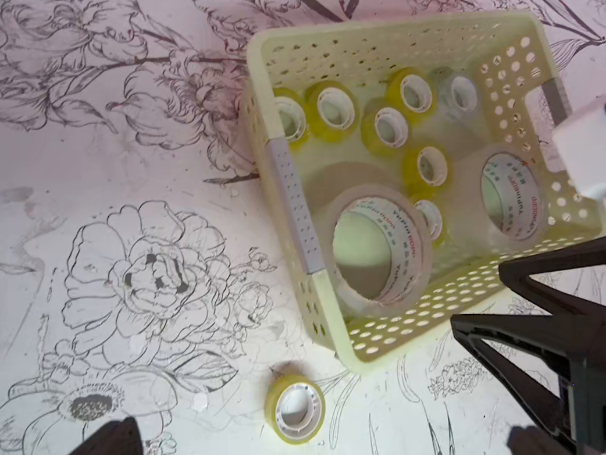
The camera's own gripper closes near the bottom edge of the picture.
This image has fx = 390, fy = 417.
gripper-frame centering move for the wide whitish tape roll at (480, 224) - right by 13.6 centimeters; down by 6.6 centimeters
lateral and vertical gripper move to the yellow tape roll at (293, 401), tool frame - left by 2.2 centimeters; down by 15.7 centimeters
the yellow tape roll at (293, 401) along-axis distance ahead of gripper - 14.5 centimeters
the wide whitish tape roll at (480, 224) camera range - 34.0 centimeters
